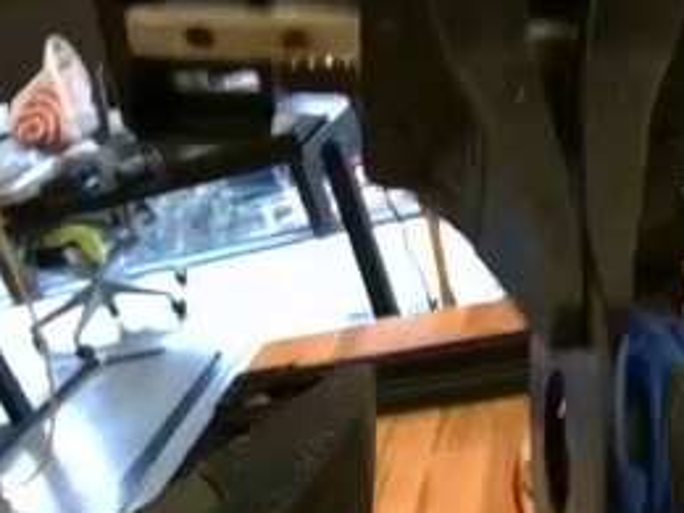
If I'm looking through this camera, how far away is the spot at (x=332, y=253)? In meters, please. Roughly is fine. 3.70 m
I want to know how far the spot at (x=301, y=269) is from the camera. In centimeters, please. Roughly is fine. 363 cm
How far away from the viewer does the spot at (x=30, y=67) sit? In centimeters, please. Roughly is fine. 330 cm
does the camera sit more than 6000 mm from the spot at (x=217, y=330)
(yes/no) no
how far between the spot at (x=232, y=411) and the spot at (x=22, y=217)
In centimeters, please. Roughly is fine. 171 cm
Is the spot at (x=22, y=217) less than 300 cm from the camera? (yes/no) yes
